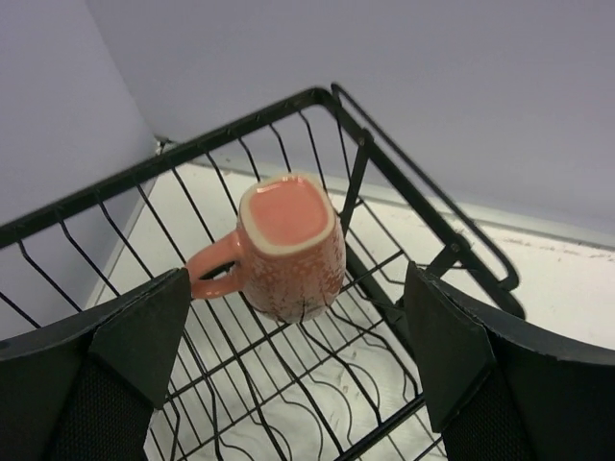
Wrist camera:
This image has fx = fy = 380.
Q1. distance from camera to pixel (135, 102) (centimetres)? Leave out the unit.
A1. 51.6

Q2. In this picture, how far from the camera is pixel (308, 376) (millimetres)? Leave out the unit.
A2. 405

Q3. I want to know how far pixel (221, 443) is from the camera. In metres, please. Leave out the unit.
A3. 0.371

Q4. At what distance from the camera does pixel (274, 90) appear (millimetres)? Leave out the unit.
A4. 444

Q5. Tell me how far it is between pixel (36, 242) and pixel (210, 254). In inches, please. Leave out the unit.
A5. 12.1

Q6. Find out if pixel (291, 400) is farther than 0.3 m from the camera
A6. yes

